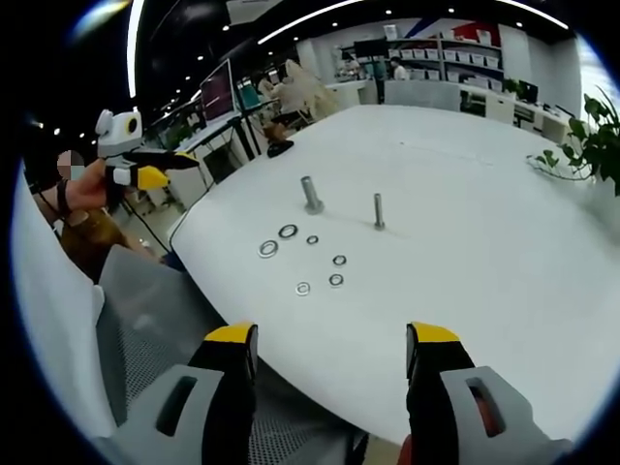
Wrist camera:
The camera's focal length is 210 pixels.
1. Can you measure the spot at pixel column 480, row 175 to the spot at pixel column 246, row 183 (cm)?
58.6 centimetres.
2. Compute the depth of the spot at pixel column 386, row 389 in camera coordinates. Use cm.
14.6 centimetres.
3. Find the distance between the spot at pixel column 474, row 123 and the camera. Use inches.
22.6 inches.
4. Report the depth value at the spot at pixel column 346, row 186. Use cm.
40.0 centimetres.
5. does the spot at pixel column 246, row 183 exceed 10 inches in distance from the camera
Yes.
